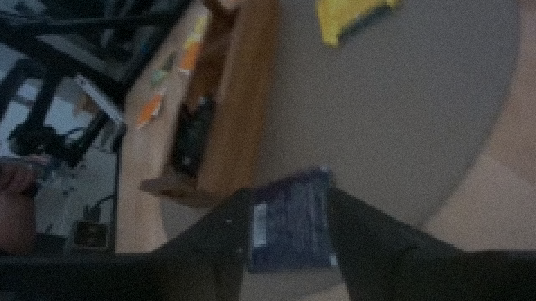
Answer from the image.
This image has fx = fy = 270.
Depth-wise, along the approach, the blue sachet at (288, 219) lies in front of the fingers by 5.8 centimetres.
